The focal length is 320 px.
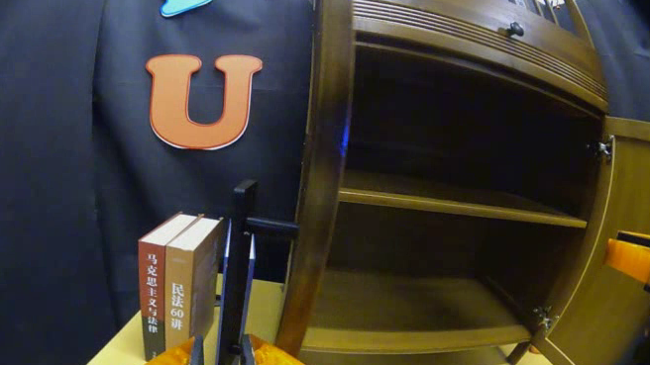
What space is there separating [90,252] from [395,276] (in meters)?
0.800

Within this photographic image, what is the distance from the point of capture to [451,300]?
664 mm

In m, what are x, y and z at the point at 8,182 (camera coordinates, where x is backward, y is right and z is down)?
(-0.388, -0.606, -0.013)

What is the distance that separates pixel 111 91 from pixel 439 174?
2.811 feet

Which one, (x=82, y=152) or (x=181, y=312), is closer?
(x=181, y=312)

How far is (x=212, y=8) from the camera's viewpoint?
68.2cm

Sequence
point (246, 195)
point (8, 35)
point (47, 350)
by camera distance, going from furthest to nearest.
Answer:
point (47, 350) → point (8, 35) → point (246, 195)

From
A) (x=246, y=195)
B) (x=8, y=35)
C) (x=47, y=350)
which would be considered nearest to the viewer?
(x=246, y=195)

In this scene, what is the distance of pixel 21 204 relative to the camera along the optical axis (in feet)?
1.387

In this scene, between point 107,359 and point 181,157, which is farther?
point 181,157

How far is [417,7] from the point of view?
1.114 ft

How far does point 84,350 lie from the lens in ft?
1.937

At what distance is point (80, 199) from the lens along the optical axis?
23.44 inches

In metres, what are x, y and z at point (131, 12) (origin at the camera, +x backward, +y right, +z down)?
(-0.618, -0.470, -0.542)

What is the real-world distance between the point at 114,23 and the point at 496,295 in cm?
127.6

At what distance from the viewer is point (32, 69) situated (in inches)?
15.92

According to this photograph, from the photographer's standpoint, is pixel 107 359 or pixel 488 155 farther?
pixel 488 155

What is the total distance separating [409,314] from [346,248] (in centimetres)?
24.0

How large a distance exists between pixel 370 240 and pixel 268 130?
1.315ft

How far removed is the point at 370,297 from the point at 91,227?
711 mm

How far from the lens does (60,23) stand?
44.3 centimetres

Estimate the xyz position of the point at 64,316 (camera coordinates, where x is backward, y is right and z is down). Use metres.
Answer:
(-0.536, -0.639, 0.396)

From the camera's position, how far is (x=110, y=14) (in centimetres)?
58.9
